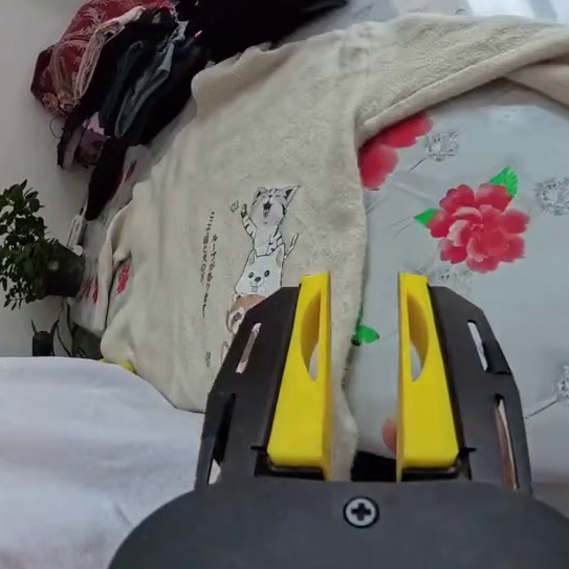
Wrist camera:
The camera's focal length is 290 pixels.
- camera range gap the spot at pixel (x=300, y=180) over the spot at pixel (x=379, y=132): 0.055 meters
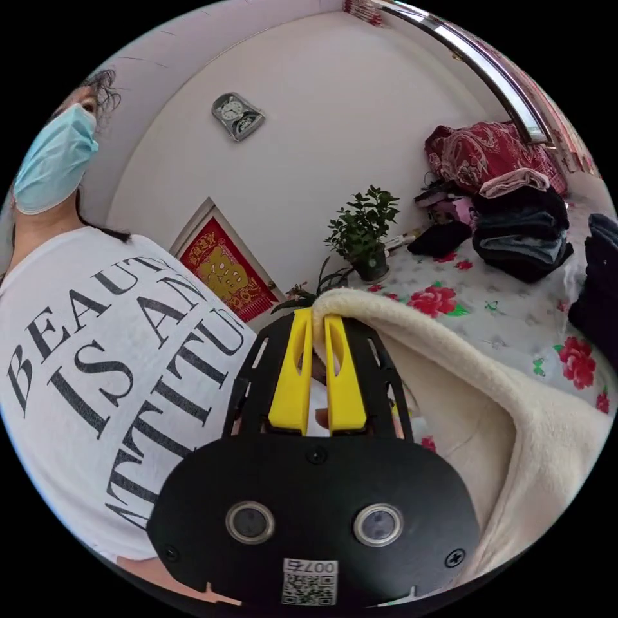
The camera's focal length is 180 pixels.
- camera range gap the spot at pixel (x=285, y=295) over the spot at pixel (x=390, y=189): 0.552 meters
